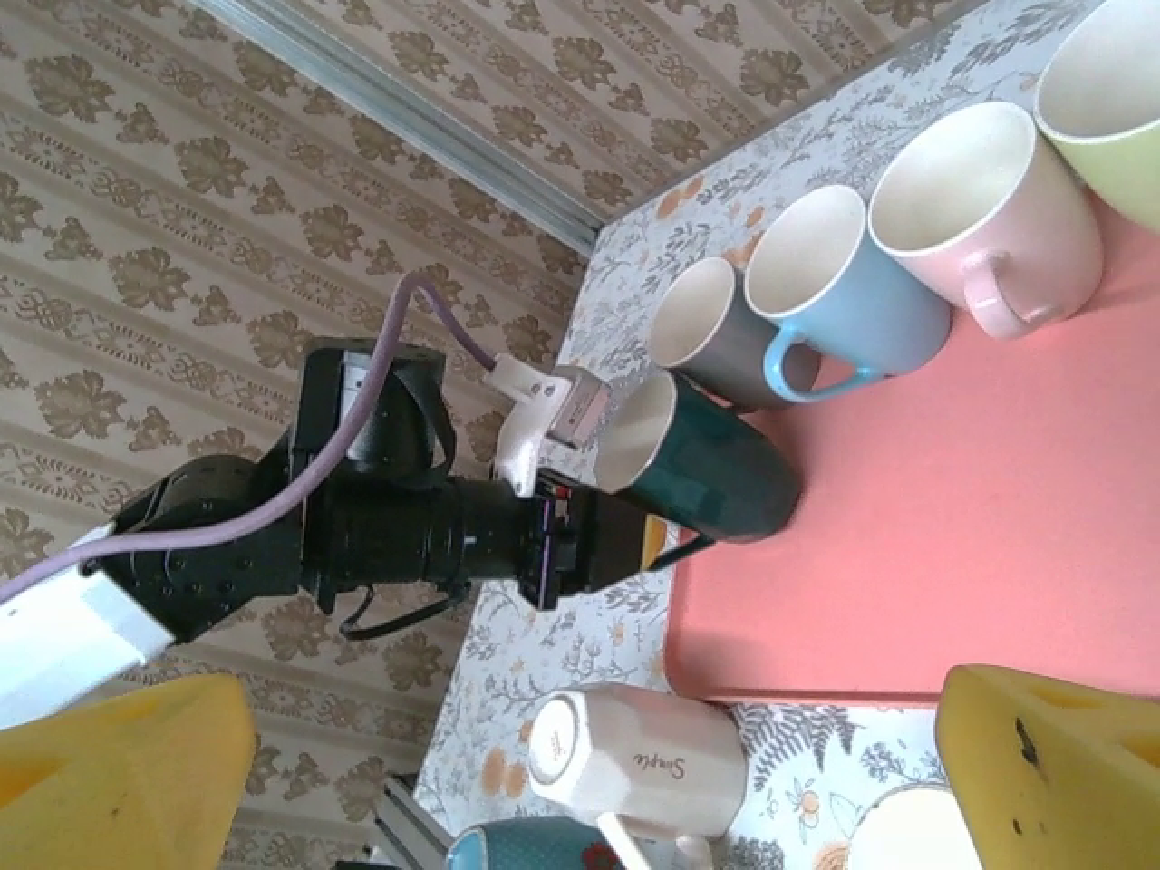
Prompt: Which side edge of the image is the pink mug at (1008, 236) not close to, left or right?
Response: left

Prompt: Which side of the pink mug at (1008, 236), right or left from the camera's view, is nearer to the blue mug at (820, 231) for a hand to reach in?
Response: left

